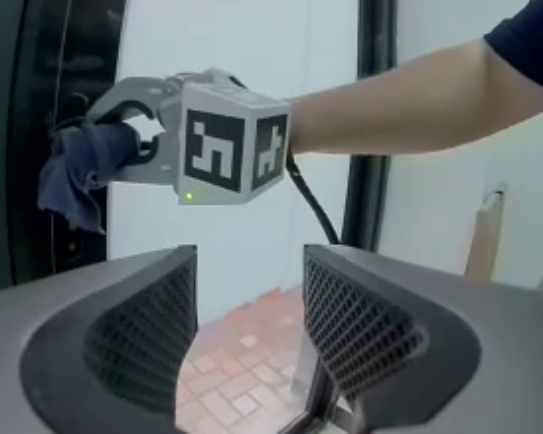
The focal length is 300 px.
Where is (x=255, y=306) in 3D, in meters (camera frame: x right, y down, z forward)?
(-0.034, 0.206, 0.709)

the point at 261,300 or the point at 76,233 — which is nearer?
the point at 76,233

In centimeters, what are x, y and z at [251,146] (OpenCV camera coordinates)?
(-1.2, -4.3, 18.4)

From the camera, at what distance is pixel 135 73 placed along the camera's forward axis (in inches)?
13.51

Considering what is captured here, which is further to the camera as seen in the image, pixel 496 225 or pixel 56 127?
pixel 496 225

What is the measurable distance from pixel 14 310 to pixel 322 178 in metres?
0.735

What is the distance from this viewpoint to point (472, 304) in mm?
74

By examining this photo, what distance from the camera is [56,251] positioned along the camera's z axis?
326 mm

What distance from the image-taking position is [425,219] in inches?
35.01

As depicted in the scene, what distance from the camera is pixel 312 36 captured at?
57.7 centimetres

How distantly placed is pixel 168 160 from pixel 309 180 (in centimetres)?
50.2

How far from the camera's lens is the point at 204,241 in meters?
0.533

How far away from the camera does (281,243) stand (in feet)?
2.301

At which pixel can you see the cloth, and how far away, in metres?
(77, 172), 0.247 metres

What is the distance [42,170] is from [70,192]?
5.1 cm

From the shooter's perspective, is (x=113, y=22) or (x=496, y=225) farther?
(x=496, y=225)

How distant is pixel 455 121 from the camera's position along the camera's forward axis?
0.250 metres

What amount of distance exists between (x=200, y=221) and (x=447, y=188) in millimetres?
709
